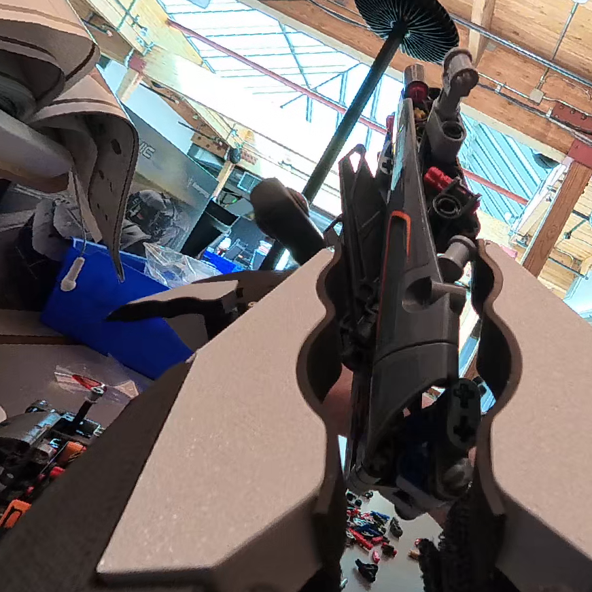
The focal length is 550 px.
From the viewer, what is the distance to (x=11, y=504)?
0.265 meters

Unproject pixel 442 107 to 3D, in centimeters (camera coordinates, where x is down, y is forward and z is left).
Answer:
(-4.8, 13.6, -3.9)

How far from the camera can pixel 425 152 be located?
13.9cm

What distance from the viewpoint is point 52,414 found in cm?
33.8

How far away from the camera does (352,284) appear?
13.9cm

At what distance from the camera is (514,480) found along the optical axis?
6.7 cm

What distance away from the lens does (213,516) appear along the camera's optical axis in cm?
7.1

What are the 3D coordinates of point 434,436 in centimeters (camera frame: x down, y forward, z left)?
(3.0, 11.1, -3.0)

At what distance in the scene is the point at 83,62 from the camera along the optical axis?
0.308 metres

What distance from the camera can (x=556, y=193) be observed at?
4.204m

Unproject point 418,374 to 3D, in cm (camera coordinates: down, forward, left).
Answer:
(1.7, 11.0, -2.6)

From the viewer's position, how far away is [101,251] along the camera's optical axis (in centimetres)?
67.2
